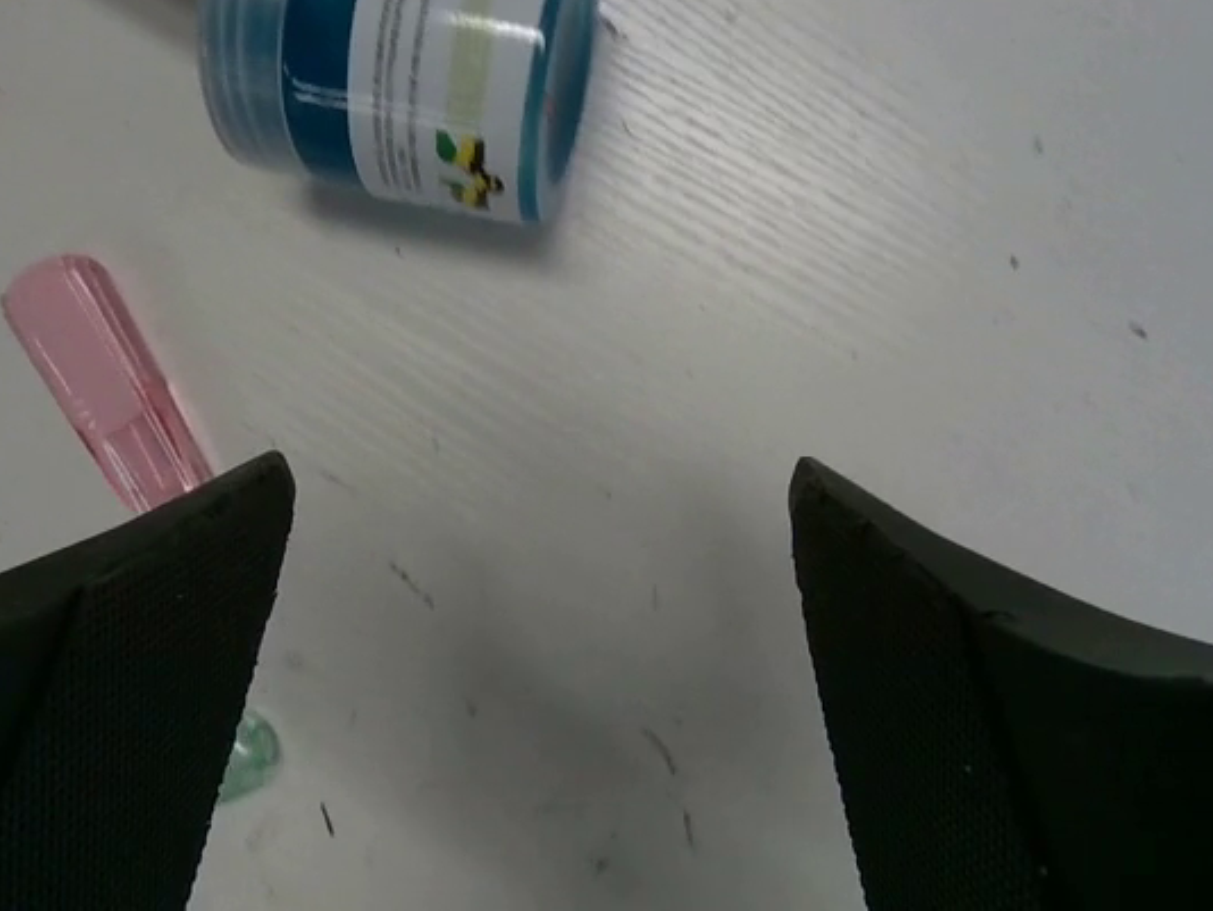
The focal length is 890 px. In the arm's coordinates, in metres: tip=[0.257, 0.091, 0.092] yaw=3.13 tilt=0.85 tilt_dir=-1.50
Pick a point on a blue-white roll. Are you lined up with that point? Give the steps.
Blue-white roll: pixel (405, 48)
Where the gripper would land, going straight down: (581, 431)
Gap right in the image: about -0.028 m
Gap up in the image: about 0.078 m
Image right, in the arm's axes = (cos(yaw), sin(yaw)) = (cos(3.13), sin(3.13)) = (-1.000, 0.012)
Image up, in the arm's axes = (-sin(yaw), cos(yaw)) = (-0.012, -1.000)
Move = gap right * image right + gap up * image up = -0.028 * (-1.000, 0.012) + 0.078 * (-0.012, -1.000) = (0.027, -0.078) m
New position = tip + move = (0.257, 0.091) + (0.027, -0.078) = (0.284, 0.013) m
Length of the move = sqrt(0.027^2 + (-0.078)^2) = 0.083 m
Lined up (within 0.02 m)? 0.083 >= 0.02, so no
